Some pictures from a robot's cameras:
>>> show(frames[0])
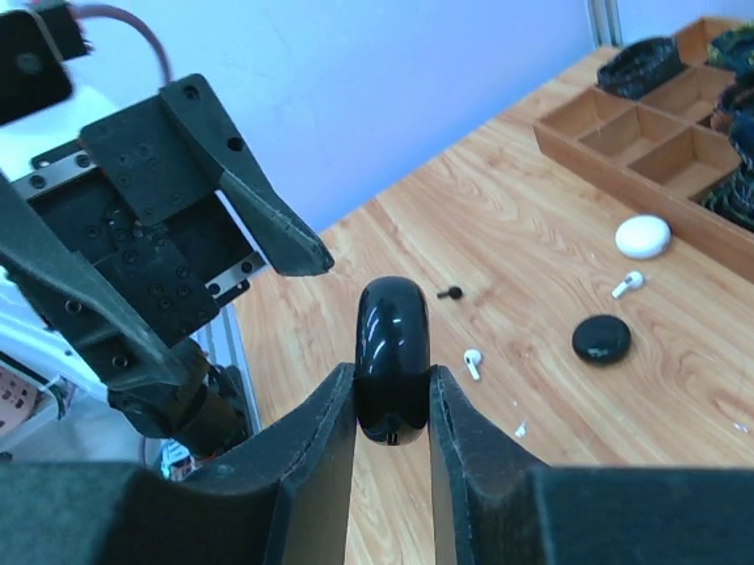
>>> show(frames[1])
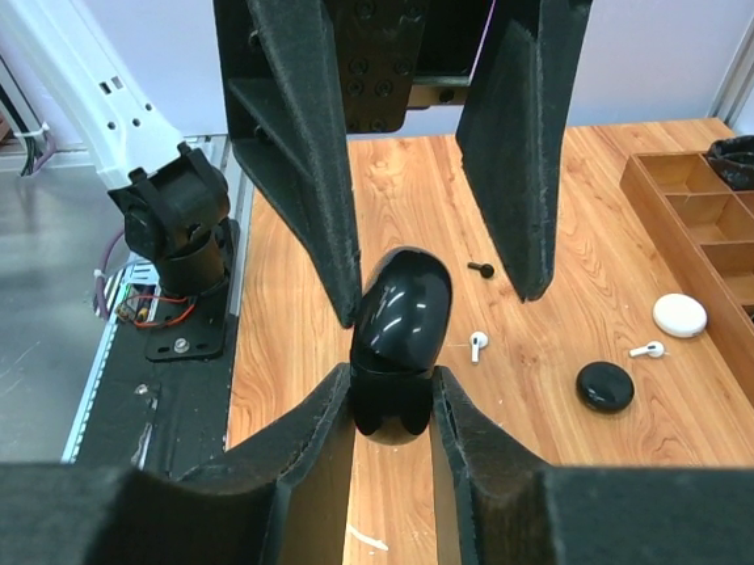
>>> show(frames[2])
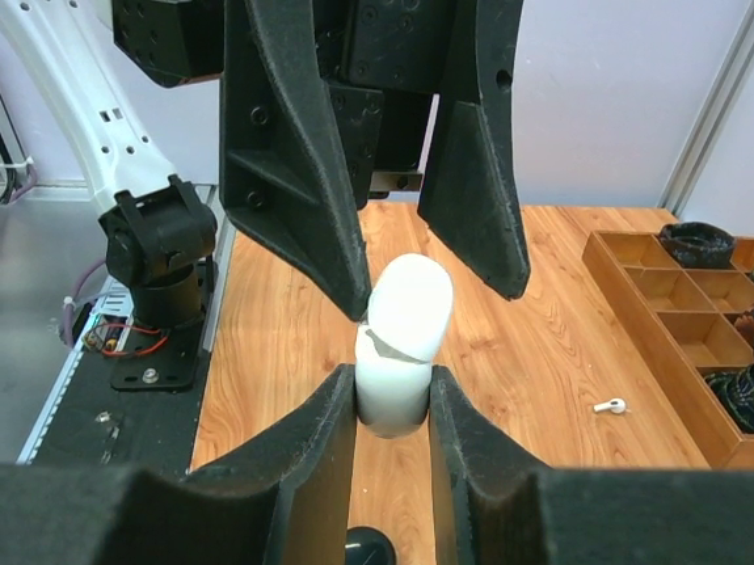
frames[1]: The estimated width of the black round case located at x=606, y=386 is 48 millimeters.
